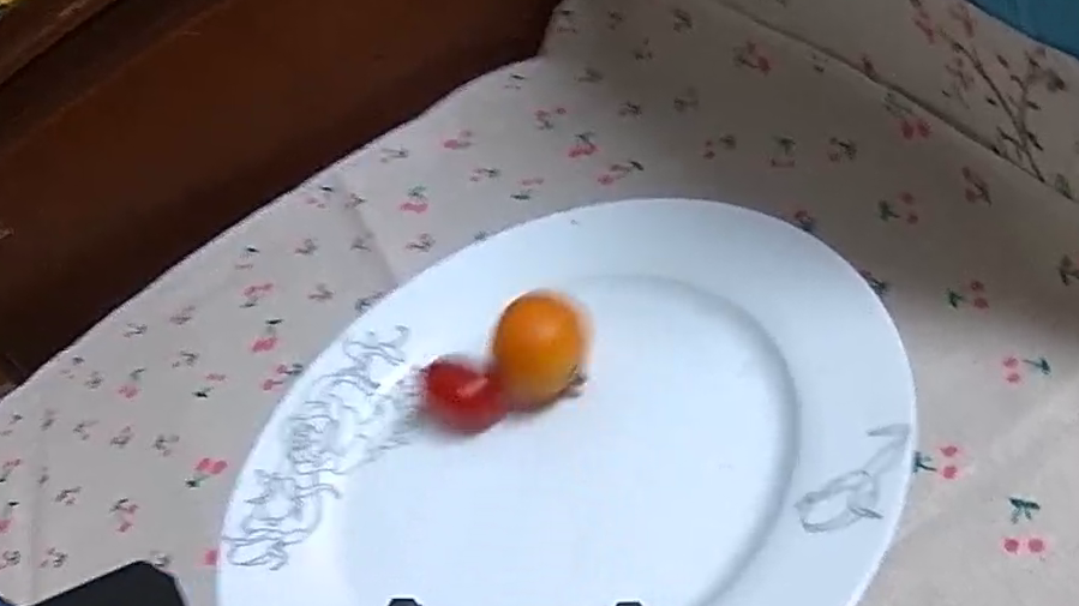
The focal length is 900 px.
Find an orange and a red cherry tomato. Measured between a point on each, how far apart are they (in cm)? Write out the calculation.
Orange: pixel (543, 328), depth ≈ 24.8 cm
Red cherry tomato: pixel (462, 399), depth ≈ 26.5 cm
Offset in the image plane ≈ 3.0 cm
Depth offset = 26.5 - 24.8 = 1.7 cm
Straight-line distance = sqrt(offset in the image plane^2 + depth offset^2) = sqrt(3.0^2 + 1.7^2) = 3.4 cm
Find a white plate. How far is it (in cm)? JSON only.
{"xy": [730, 463], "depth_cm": 22.3}
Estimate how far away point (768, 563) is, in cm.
19.4
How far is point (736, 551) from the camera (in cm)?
20.5
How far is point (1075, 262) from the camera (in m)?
0.197
